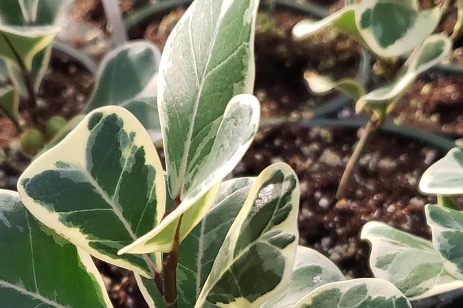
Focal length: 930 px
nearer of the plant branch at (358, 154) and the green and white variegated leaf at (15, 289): The green and white variegated leaf
